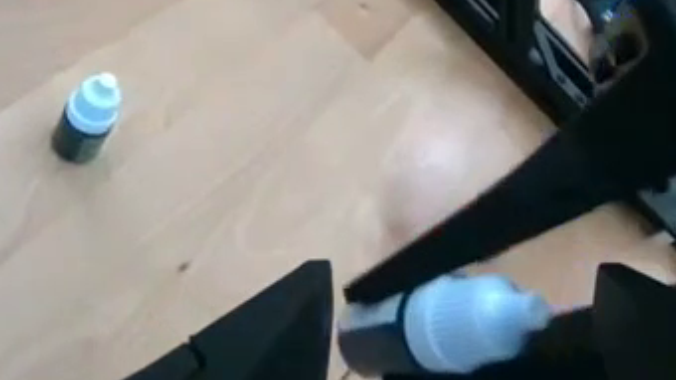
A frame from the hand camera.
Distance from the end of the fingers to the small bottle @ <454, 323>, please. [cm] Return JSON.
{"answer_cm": 1.0}
